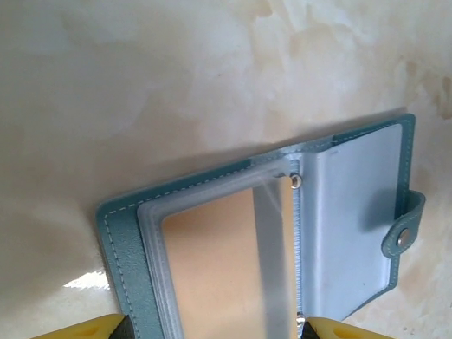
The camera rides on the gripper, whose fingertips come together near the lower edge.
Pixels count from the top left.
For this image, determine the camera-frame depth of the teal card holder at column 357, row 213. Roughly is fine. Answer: 6 in or so.
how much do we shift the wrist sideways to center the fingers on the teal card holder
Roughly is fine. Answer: From here, 3 in to the right.
